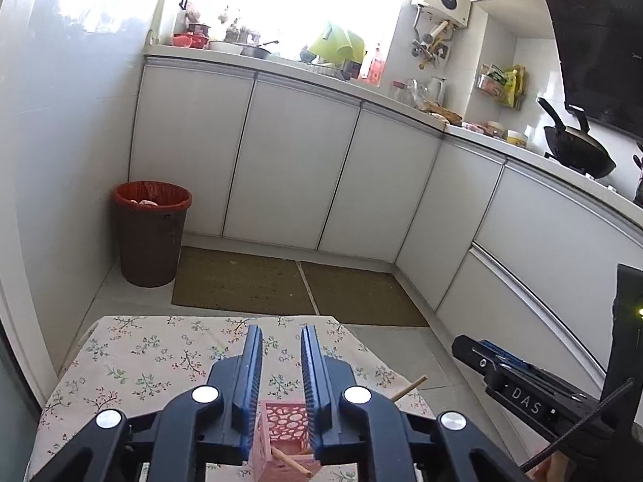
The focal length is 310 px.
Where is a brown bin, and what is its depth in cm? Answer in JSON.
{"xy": [152, 232], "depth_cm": 87.9}
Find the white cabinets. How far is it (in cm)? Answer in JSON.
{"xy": [294, 161], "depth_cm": 111.8}
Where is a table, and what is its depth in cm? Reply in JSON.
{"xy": [141, 374], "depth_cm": 40.9}
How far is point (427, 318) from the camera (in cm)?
120.2
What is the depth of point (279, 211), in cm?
122.0
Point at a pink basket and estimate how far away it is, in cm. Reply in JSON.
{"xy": [283, 474], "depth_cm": 29.6}
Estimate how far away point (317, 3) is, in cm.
129.9
